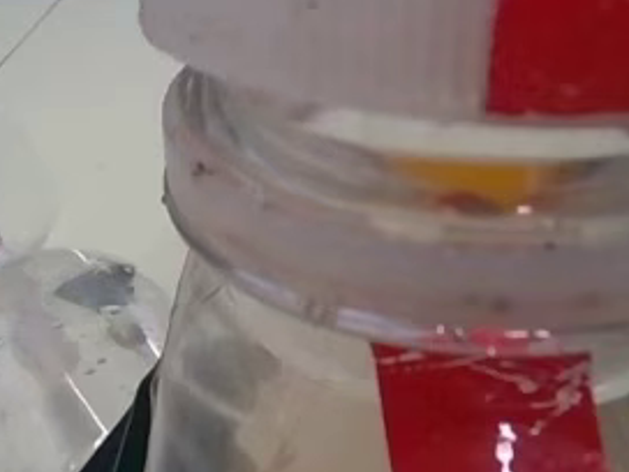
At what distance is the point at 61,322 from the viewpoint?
0.22 meters

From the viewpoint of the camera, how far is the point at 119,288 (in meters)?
0.23

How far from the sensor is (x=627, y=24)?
0.211 feet

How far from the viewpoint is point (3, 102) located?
1.497ft

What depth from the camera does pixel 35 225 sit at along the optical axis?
353 millimetres

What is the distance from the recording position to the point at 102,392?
0.20 m

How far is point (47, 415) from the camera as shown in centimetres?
20.3

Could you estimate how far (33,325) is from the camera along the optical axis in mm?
219

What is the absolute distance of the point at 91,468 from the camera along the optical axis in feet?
0.24
